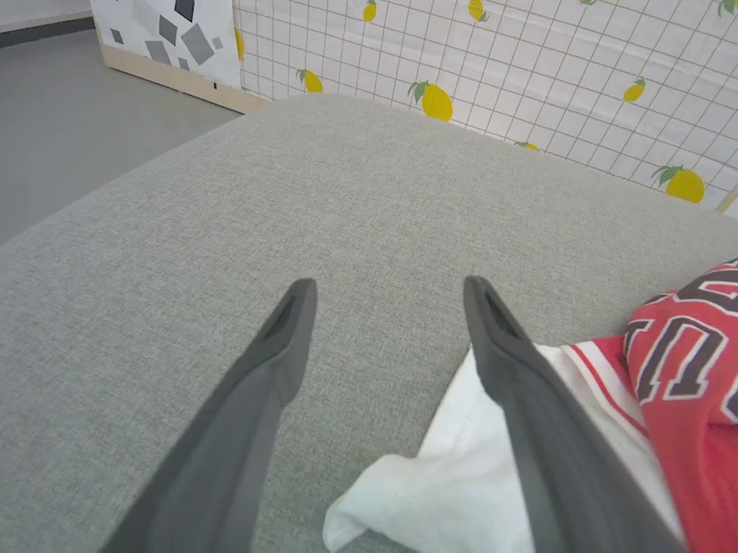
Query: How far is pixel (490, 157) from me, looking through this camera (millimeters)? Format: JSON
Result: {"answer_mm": 355}
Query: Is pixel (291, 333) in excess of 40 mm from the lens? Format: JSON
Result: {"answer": true}
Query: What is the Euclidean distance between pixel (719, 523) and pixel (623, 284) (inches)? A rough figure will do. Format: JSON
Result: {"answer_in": 6}
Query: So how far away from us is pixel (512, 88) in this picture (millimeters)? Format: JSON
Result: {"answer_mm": 793}
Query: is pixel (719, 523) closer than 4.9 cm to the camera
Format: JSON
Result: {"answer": false}
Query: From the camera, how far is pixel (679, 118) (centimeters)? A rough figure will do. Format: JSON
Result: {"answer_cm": 71}
